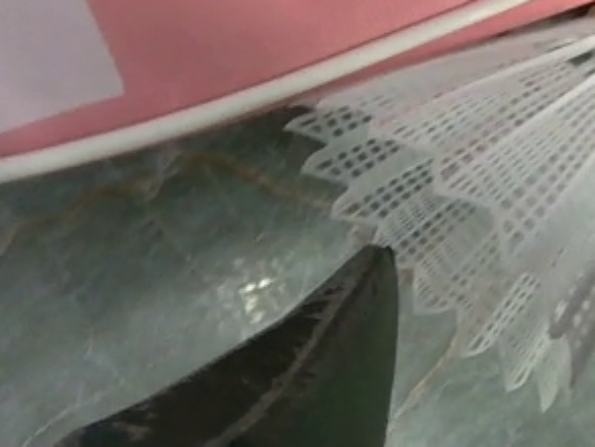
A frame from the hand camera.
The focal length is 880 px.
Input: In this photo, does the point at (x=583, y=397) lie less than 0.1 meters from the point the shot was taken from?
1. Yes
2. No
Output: 2
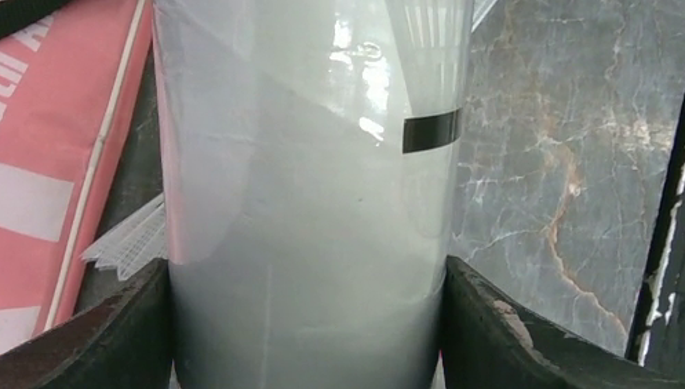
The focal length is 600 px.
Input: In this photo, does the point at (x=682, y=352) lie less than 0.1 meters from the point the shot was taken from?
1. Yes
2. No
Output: 2
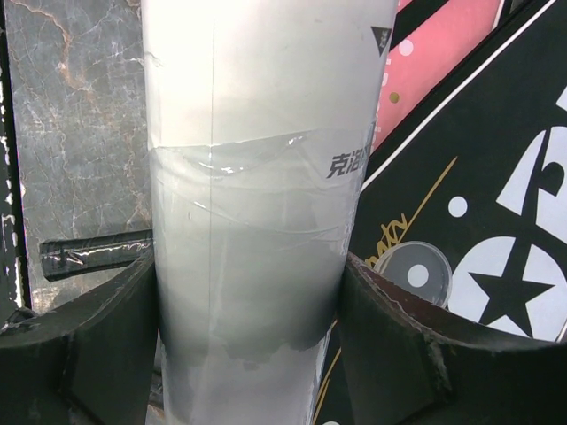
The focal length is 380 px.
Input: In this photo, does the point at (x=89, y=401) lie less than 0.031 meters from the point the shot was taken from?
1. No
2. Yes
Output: 1
